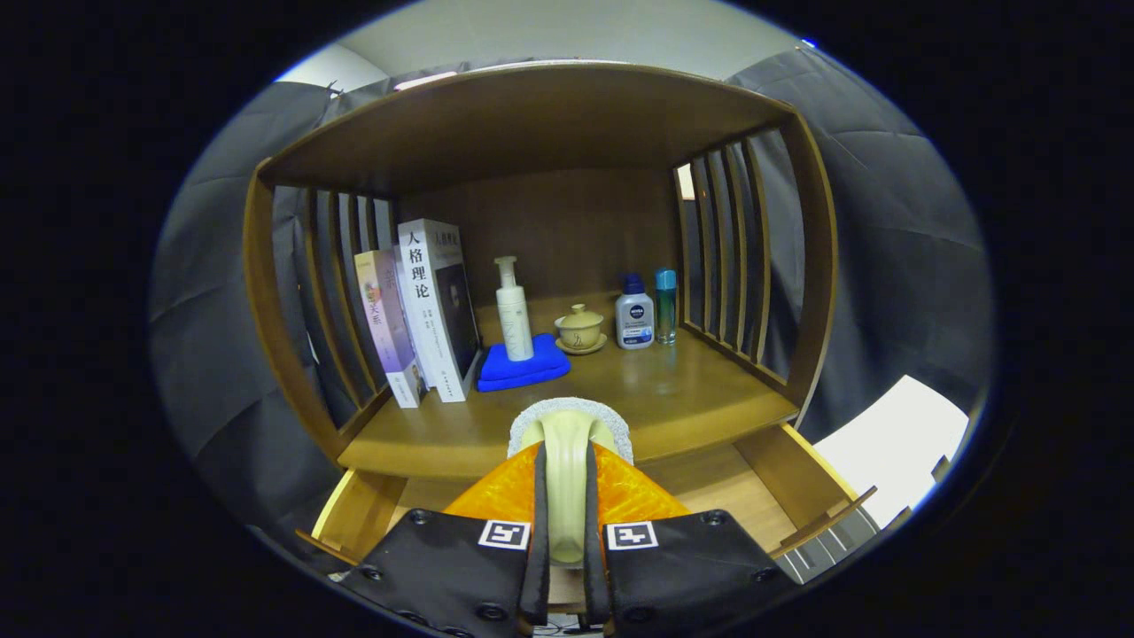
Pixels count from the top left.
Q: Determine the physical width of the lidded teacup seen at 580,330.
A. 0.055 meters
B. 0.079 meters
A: B. 0.079 meters
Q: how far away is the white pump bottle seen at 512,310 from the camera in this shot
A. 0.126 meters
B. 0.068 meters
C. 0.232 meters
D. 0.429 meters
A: D. 0.429 meters
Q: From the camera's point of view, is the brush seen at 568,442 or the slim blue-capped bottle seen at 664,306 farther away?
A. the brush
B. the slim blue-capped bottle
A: B. the slim blue-capped bottle
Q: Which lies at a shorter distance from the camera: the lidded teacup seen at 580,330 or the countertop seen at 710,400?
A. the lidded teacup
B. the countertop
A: B. the countertop
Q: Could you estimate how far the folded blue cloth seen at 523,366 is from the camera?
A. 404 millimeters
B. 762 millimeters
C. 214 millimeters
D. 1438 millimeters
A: A. 404 millimeters
